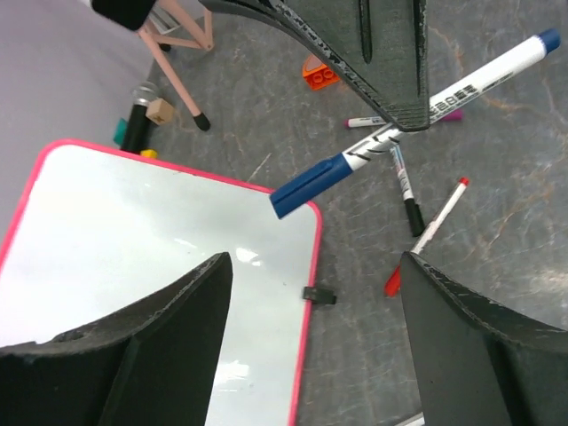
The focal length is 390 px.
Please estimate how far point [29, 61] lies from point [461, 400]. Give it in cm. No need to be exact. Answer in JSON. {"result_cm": 74}
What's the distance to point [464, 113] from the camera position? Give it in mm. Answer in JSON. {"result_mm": 408}
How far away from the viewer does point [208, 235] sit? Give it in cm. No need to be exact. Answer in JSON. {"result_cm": 39}
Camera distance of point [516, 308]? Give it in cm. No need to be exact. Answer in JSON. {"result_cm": 32}
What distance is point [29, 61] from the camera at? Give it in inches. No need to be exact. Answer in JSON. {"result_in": 25}
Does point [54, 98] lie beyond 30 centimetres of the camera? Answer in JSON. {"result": true}
